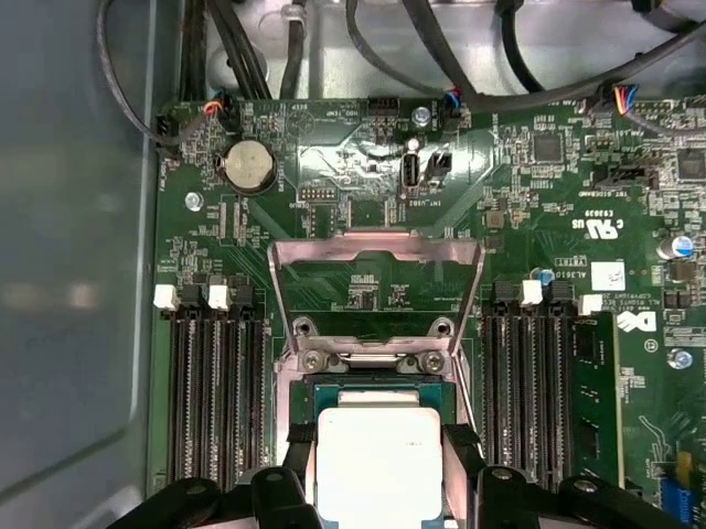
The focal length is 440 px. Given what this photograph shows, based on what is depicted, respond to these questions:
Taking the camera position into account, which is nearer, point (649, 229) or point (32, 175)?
point (32, 175)

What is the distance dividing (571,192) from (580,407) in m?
0.084

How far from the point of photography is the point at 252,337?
17.4 centimetres

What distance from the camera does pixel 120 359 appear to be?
161 mm

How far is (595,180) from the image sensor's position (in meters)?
0.177

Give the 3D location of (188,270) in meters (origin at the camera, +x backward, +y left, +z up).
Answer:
(-0.180, 0.068, 0.000)

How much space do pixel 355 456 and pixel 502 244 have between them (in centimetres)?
9.9

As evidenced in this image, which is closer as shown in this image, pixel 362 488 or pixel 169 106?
pixel 362 488

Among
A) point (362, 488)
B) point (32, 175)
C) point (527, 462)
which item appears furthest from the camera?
point (527, 462)

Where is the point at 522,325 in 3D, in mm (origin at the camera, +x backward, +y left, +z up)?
(-170, -66, -22)

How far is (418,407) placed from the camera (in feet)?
0.486

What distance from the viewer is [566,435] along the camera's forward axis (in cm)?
16.6

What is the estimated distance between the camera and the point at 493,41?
196mm

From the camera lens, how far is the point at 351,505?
14.5 cm

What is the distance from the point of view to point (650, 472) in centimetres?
16.7

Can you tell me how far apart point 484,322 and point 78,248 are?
14.6cm

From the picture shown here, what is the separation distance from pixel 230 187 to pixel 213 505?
124 millimetres

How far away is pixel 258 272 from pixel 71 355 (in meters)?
0.071

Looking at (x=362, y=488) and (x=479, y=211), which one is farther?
(x=479, y=211)

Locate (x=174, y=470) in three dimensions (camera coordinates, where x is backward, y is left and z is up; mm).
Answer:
(-172, 71, -79)

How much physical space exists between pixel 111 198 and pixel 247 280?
57mm

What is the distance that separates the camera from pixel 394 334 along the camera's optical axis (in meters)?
0.170

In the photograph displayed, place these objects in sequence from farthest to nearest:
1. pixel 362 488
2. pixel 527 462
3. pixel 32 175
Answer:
pixel 527 462 → pixel 362 488 → pixel 32 175
